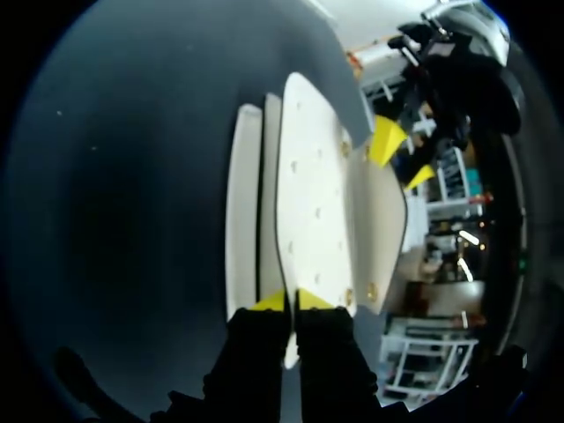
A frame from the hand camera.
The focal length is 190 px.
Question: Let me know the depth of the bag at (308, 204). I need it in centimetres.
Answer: About 12.9 centimetres.

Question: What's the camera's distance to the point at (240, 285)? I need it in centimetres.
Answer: Approximately 13.3 centimetres.

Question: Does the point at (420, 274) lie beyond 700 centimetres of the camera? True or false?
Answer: false

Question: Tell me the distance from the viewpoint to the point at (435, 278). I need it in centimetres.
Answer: Maybe 285.5 centimetres.

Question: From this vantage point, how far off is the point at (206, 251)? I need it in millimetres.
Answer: I'd estimate 121 millimetres.

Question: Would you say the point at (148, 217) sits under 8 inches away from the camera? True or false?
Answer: true

